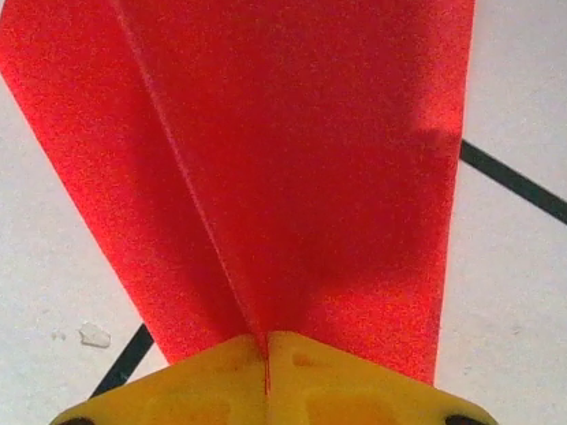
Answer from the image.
distance, fingertips to the paper at (268, 63) - 5.7 cm
